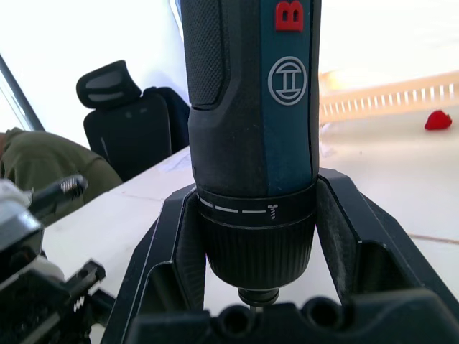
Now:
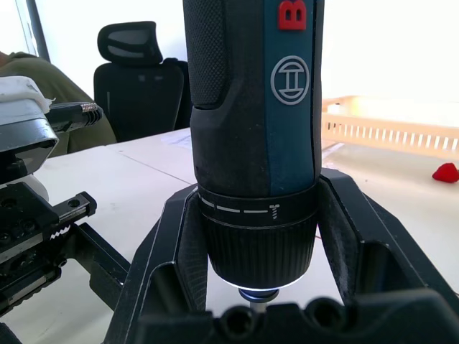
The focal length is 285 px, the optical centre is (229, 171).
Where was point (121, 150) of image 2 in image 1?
[124, 191]
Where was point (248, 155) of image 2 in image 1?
moved
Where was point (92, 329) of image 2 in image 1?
out of view
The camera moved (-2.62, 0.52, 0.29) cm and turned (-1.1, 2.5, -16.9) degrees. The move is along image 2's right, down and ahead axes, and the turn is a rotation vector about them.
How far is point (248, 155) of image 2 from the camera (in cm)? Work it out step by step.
Match in image 1: it moved, so can't triangulate
Depth: about 7.0 cm
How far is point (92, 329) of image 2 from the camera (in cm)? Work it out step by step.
Match in image 1: out of view, so can't triangulate
Depth: about 19.5 cm
